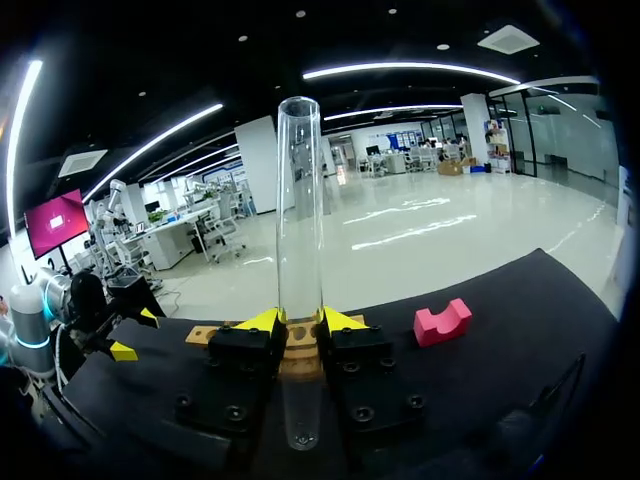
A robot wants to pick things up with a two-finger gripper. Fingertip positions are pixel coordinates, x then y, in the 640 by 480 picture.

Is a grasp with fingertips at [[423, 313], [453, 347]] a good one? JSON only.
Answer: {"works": true}

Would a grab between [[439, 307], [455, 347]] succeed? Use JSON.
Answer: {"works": true}

